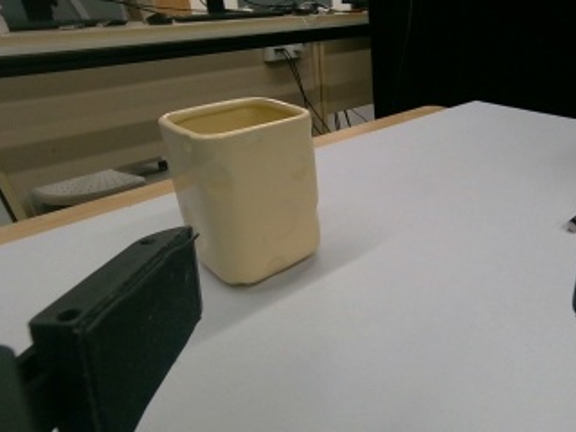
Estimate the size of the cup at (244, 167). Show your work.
Actual size ≈ 13.4 cm
Opposite edges: (230, 101), (269, 276)
Size in pixels = sqrt((269 - 230)^2 + (276 - 101)^2) = 179 px
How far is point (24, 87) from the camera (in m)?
1.107
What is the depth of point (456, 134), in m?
0.560
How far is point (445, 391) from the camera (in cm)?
19.5
